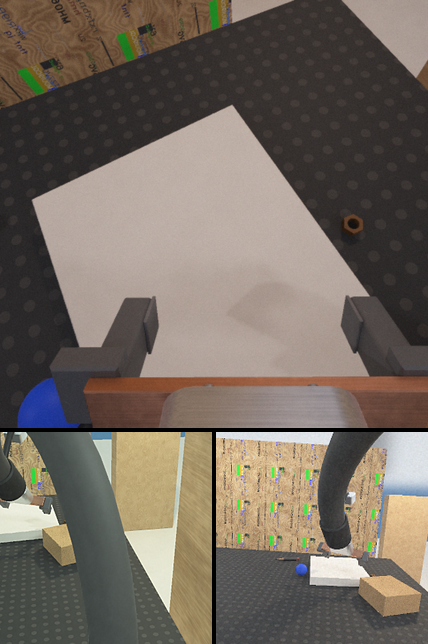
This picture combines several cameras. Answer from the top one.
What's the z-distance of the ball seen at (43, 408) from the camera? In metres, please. 0.168 m
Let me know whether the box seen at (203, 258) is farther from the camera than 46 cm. No
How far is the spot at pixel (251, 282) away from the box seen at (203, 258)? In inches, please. 1.3 in
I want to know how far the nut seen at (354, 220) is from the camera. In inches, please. 8.7 in
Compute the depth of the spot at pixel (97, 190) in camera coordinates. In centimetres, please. 22.8 cm
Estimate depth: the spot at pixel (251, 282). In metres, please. 0.192 m
